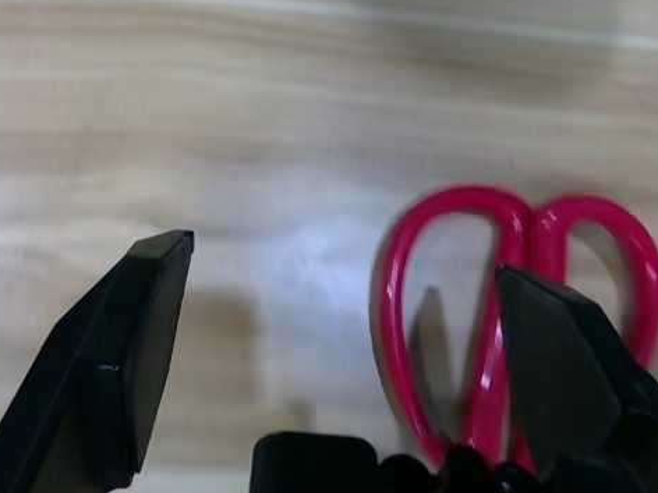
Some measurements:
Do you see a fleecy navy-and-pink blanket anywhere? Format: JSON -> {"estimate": false}
